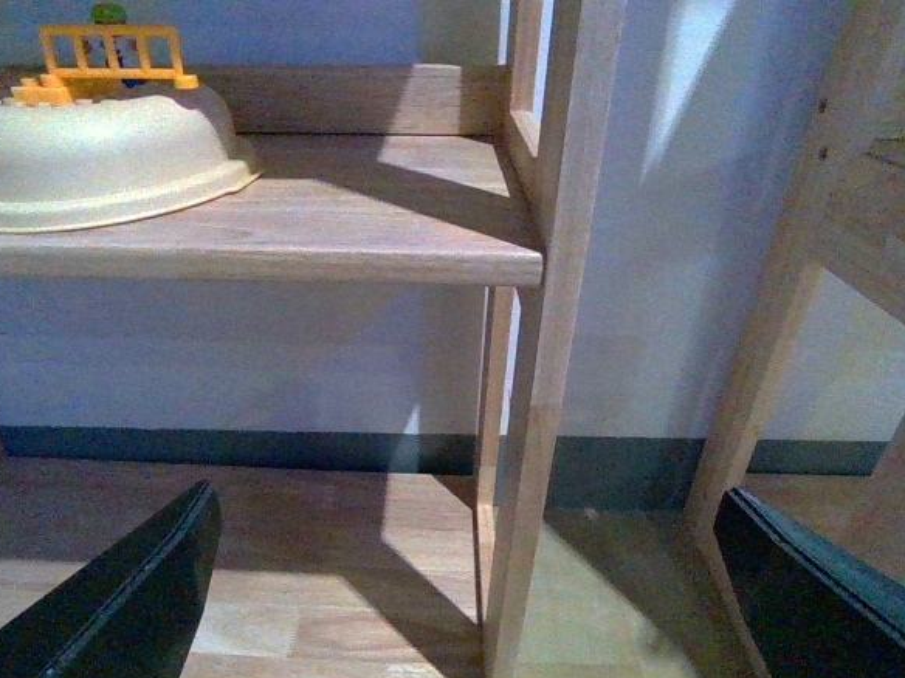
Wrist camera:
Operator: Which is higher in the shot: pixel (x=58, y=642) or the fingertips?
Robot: The fingertips are higher in the shot.
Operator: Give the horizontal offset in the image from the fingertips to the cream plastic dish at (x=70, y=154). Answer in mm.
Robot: 173 millimetres left, approximately.
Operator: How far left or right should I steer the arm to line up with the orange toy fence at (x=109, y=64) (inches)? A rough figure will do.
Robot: Roughly 7 inches left for the orange toy fence at (x=109, y=64).
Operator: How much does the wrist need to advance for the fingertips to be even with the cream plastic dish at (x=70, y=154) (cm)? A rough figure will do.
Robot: 23 centimetres ahead.
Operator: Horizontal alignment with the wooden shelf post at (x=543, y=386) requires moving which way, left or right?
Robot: Right!
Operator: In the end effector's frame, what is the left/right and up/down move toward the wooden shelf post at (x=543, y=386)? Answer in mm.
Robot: The in-plane displacement from the gripper axis to the wooden shelf post at (x=543, y=386) amounts to 61 millimetres right and 95 millimetres down.
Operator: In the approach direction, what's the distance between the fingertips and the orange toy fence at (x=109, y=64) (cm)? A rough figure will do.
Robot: About 33 centimetres.
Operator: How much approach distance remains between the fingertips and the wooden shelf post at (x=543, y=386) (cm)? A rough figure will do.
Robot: Approx. 20 centimetres.
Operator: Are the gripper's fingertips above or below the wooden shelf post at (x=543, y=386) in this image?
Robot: In the image, the gripper's fingertips are below the wooden shelf post at (x=543, y=386).
